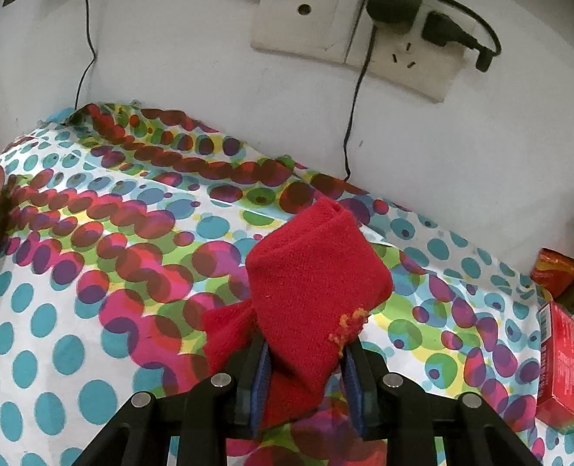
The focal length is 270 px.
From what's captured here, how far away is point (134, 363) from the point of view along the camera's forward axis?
0.110 meters

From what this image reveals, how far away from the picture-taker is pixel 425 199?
231 mm

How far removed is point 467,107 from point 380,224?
13.3cm

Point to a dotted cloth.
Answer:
[44, 314]

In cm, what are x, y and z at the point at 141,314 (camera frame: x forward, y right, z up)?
(13.2, -8.4, -4.4)

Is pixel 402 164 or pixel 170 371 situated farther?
pixel 402 164

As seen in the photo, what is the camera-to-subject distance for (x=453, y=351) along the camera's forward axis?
138 mm

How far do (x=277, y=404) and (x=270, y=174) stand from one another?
0.635 feet

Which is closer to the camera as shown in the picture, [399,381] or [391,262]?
[399,381]

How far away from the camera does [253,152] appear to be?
25.5cm

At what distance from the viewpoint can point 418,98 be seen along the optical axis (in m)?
0.182

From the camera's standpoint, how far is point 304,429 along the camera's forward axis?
102 mm

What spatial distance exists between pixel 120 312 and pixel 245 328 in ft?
0.275

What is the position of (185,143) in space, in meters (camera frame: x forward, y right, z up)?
(0.276, -0.115, 0.102)

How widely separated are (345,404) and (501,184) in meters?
0.231

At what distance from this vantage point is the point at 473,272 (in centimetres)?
20.4

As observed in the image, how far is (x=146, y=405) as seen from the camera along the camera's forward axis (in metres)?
0.059
